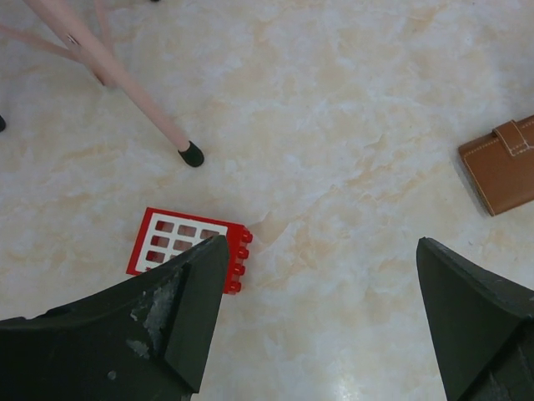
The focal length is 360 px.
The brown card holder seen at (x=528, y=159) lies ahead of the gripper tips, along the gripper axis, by 17.3 centimeters.
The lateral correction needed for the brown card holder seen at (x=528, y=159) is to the right.
